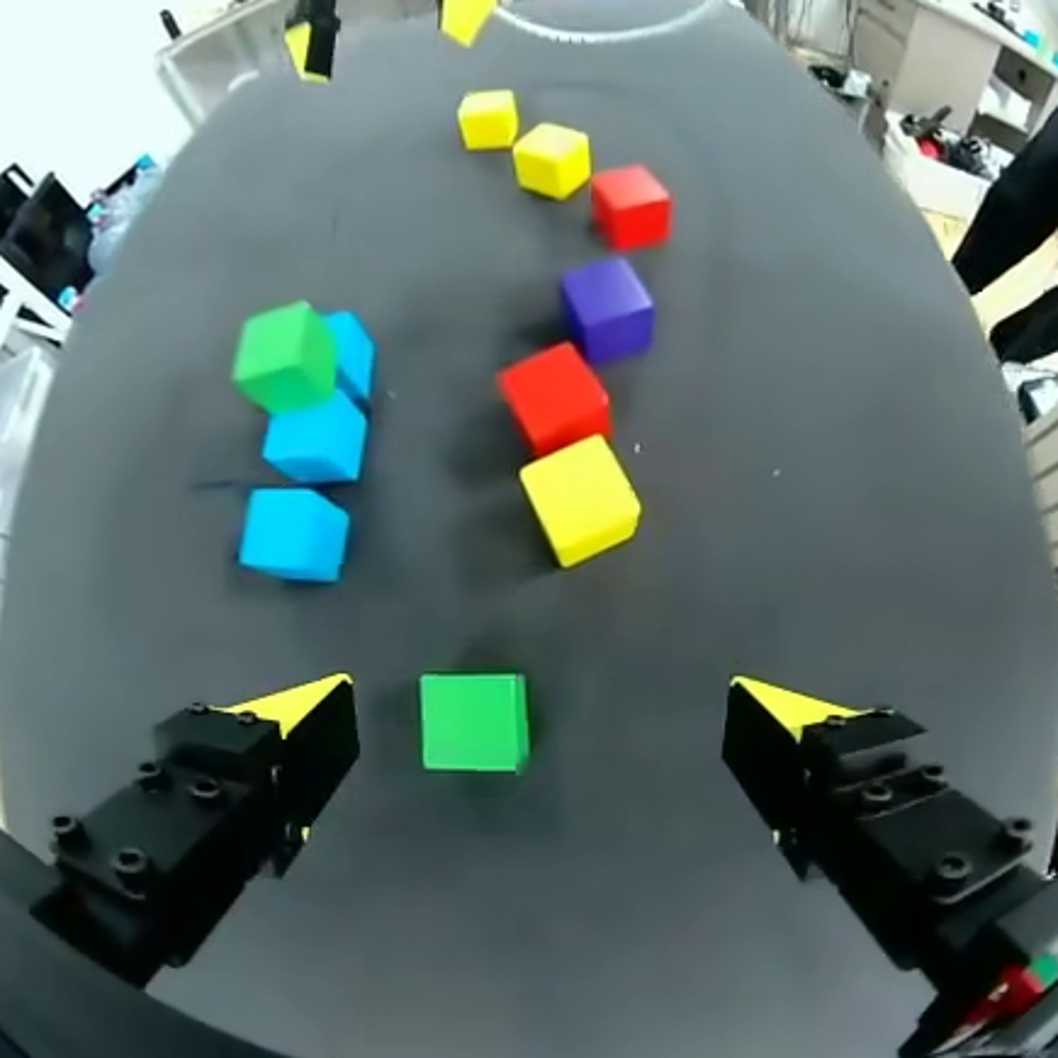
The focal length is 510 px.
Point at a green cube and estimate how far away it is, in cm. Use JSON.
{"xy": [475, 711], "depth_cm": 14.6}
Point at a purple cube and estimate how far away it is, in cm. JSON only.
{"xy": [609, 310], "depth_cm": 18.7}
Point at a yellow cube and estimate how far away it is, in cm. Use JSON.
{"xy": [577, 487], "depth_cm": 16.5}
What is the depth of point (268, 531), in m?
0.17
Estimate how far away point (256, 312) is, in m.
0.26
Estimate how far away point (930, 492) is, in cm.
17.7
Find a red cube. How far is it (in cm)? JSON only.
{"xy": [555, 400], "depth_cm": 17.7}
